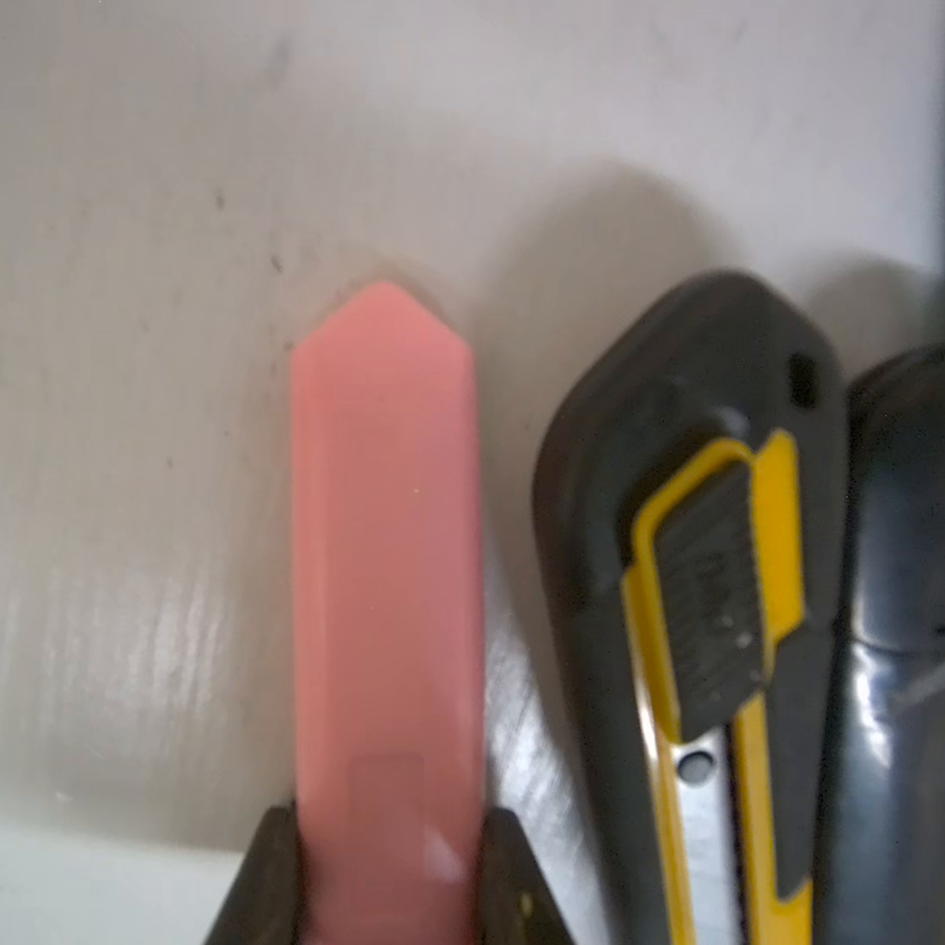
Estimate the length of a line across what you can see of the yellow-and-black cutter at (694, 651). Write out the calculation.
True span ≈ 3.3 cm
Edges: (558, 651), (832, 651)
Span in the image = 832 − 558 = 274 px
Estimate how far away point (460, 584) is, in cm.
7.6
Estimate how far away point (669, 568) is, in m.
0.07
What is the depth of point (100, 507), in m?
0.08
